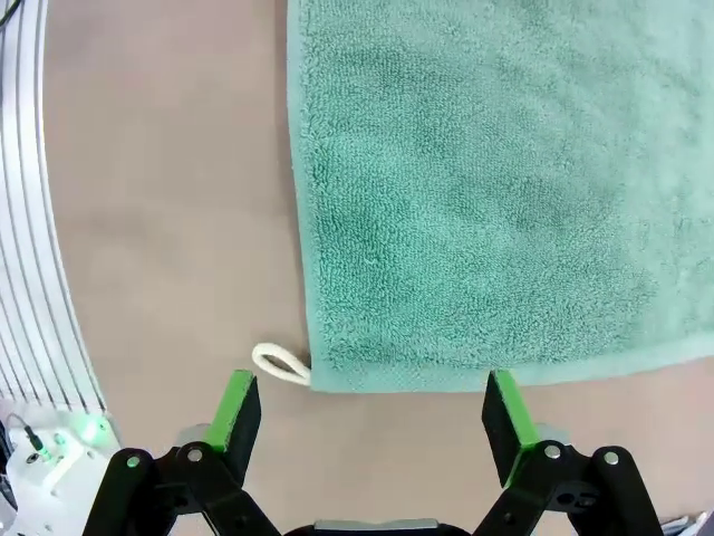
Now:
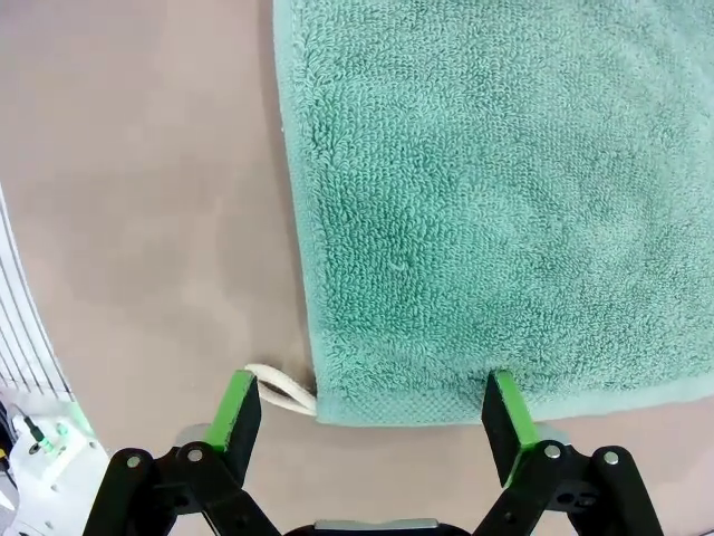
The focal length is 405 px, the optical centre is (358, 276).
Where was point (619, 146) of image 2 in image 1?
[527, 174]
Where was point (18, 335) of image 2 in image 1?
[22, 348]
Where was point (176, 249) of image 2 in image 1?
[209, 251]
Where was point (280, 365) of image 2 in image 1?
[281, 342]
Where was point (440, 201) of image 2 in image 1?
[398, 216]
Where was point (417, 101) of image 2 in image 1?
[383, 148]
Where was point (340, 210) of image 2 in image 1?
[331, 223]
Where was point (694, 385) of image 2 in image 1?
[621, 362]
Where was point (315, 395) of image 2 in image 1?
[309, 367]
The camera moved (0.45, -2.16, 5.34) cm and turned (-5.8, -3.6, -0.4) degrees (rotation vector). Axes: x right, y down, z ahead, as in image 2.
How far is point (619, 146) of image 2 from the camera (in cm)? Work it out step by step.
Match in image 1: (527, 174)
Lens distortion: too large to triangulate
Estimated depth ~ 10.6 cm
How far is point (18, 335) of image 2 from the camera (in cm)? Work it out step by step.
Match in image 1: (22, 348)
Lens distortion: too large to triangulate
Estimated depth ~ 34.3 cm
